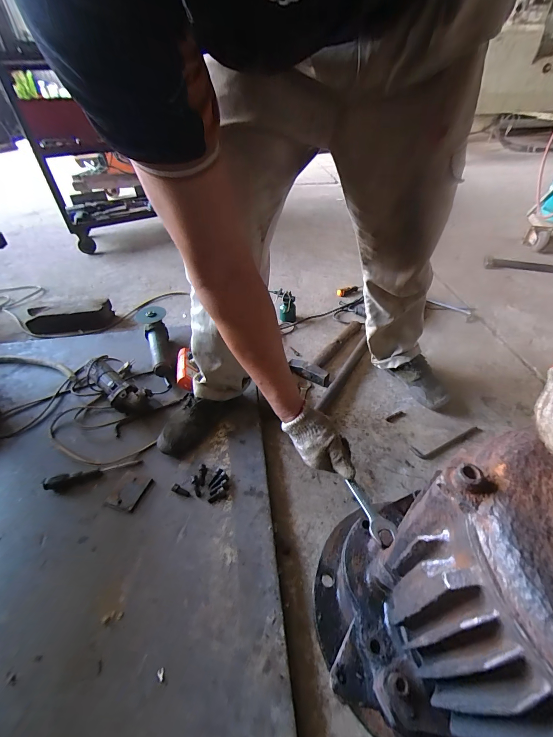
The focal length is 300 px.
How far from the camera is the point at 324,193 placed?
2.270 m

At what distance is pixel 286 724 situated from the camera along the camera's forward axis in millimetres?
416

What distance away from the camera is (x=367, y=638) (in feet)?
1.095

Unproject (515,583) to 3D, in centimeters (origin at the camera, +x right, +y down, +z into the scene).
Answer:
(12.8, 11.5, 16.2)

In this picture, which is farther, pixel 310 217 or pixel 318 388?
pixel 310 217

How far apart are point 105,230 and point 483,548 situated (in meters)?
2.095

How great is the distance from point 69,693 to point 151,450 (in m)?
0.404

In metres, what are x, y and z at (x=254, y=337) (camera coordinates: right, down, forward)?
(-0.029, -0.041, 0.408)

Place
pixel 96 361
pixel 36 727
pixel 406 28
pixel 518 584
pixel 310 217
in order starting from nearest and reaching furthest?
pixel 518 584, pixel 406 28, pixel 36 727, pixel 96 361, pixel 310 217

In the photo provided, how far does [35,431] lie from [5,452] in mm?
72

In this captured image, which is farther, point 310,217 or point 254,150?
point 310,217

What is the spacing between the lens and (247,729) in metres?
0.414

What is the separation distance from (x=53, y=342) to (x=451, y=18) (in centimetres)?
124.9

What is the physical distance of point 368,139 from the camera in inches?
18.29

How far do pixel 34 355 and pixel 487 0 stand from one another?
4.342 feet

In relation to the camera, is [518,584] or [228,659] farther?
[228,659]

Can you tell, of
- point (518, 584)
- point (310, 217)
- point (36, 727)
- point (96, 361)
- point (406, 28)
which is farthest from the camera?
point (310, 217)

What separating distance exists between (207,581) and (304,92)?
78.9 centimetres

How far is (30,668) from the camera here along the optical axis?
462 millimetres

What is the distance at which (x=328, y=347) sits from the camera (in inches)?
39.66

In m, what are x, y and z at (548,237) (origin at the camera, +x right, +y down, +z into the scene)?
(1.323, -0.636, 1.477)

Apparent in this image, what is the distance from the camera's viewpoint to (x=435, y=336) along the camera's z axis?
1058 millimetres

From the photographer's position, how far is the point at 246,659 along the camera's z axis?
1.522 feet
